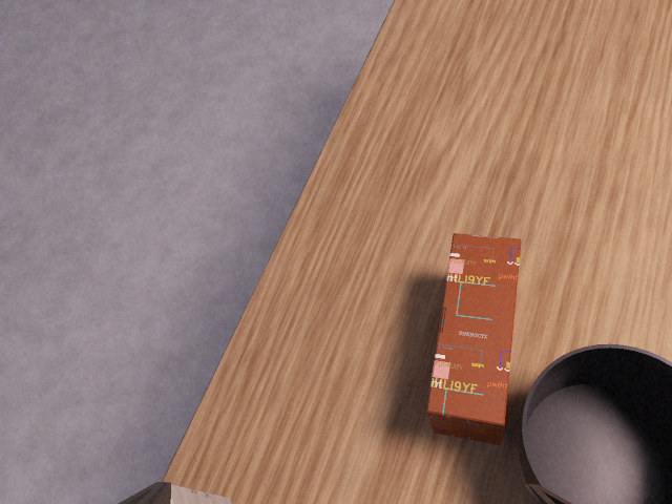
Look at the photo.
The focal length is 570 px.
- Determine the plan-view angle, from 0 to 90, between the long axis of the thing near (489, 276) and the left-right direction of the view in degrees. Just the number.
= 77
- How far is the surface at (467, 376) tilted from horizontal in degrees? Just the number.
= 0
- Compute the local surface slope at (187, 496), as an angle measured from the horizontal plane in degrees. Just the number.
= 90
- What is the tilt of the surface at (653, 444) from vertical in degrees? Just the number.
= 90
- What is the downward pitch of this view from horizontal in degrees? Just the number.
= 59
